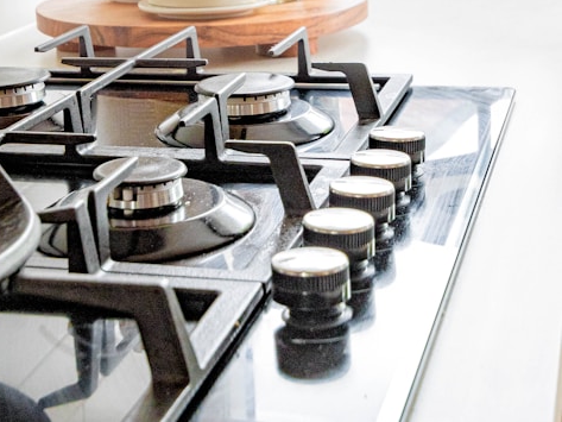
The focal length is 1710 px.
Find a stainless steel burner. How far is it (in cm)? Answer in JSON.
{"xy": [160, 214], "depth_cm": 107.9}
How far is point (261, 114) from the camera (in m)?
1.306
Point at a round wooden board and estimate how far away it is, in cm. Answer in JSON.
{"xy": [210, 30], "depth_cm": 164.2}
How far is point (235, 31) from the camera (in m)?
1.635
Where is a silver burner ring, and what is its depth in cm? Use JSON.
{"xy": [2, 96], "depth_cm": 137.9}
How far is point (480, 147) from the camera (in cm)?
125.6
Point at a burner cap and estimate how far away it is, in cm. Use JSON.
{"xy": [252, 94], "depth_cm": 130.8}
